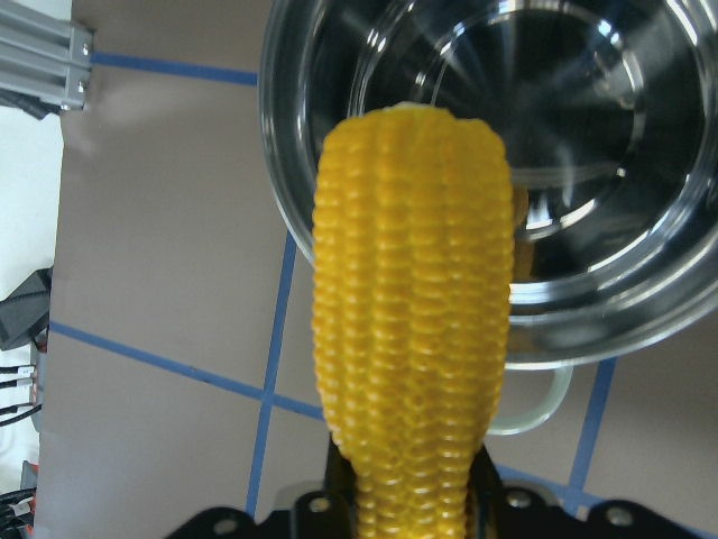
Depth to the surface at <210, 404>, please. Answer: 17.4 inches.
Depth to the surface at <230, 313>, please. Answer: 16.8 inches.
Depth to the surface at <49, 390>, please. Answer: 19.7 inches.
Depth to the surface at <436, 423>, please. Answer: 4.7 inches.
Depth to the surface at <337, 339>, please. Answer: 4.8 inches.
